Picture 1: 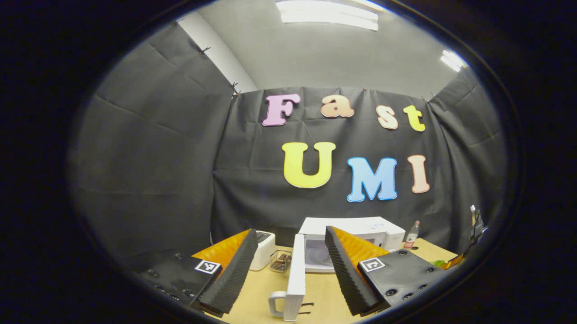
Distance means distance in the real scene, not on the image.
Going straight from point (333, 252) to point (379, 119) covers 114.2 centimeters.
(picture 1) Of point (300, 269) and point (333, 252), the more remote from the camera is point (300, 269).
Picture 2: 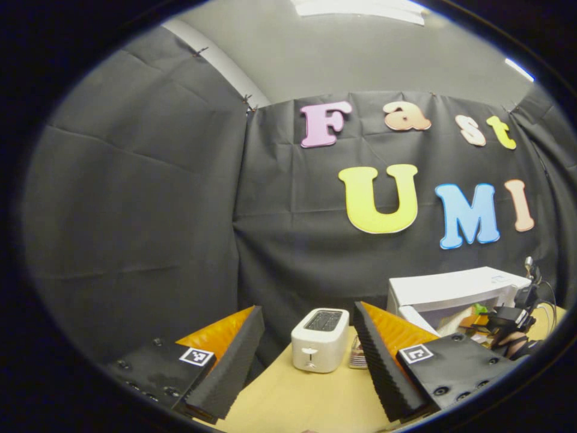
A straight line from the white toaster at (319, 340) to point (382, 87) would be 278.8 centimeters long.
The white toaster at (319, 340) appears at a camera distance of 37.3 centimeters.
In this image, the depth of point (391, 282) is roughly 56.1 centimeters.
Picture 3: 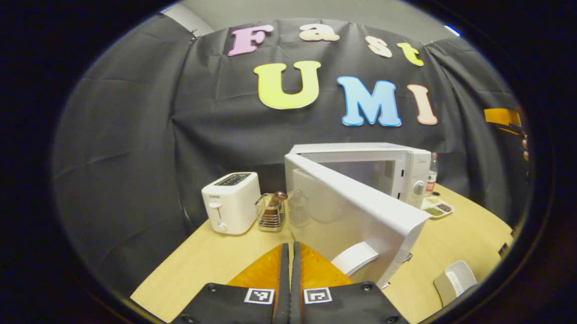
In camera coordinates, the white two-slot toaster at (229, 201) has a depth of 42.9 centimeters.
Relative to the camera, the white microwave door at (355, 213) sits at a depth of 12.9 centimeters.
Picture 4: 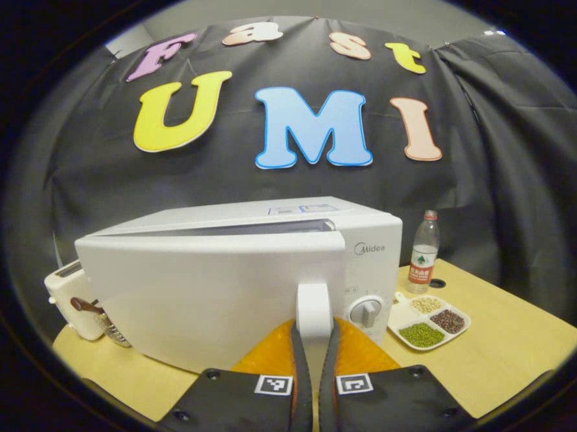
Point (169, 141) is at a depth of 50.3 centimeters.
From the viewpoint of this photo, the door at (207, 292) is 14.4 centimeters away.
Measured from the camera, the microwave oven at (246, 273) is 14.1 centimeters away.
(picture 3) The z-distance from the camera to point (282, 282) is 7.3 centimeters.
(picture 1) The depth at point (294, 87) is 114.4 centimeters.
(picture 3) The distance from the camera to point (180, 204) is 73.1 centimeters.
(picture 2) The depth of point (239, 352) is 7.9 centimeters.
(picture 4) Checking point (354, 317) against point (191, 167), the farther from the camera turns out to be point (191, 167).
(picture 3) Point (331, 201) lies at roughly 17.3 centimeters from the camera.
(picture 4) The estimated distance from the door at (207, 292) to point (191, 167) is 49.3 centimeters.
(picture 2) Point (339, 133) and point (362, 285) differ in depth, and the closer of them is point (362, 285).
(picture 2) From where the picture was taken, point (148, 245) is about 48.2 centimeters away.
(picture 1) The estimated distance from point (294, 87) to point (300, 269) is 140.3 centimeters.
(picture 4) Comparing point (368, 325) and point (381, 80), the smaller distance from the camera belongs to point (368, 325).
